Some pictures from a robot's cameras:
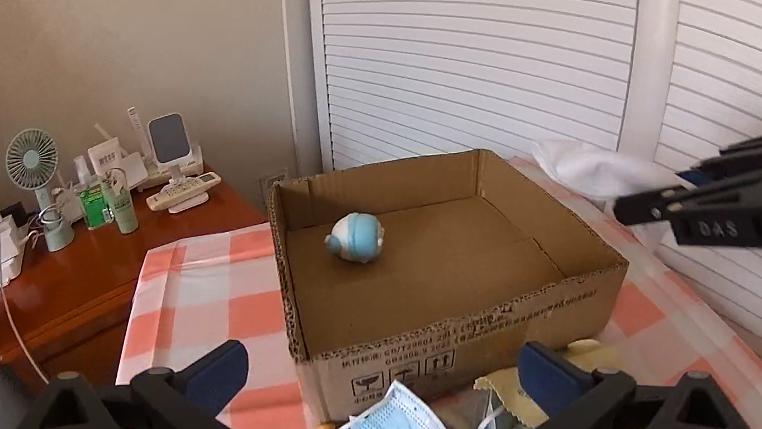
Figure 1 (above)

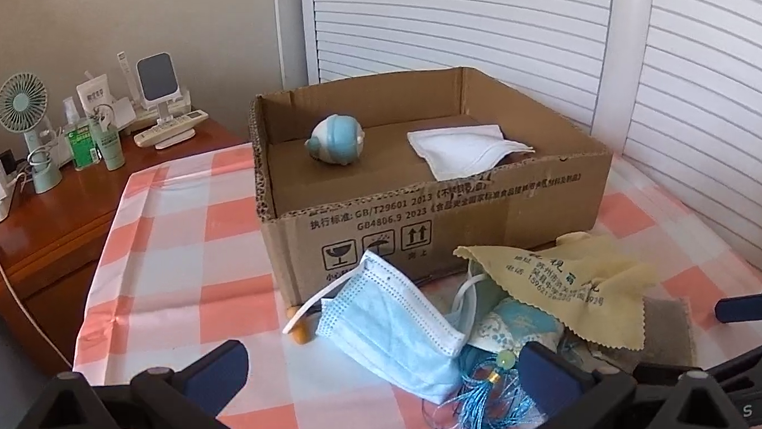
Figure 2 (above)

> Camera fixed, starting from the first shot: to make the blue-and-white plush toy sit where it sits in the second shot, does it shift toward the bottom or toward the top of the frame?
Toward the top
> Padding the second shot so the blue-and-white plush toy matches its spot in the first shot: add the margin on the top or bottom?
Top
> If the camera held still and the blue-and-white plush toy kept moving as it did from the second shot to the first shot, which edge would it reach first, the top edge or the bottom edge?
The bottom edge
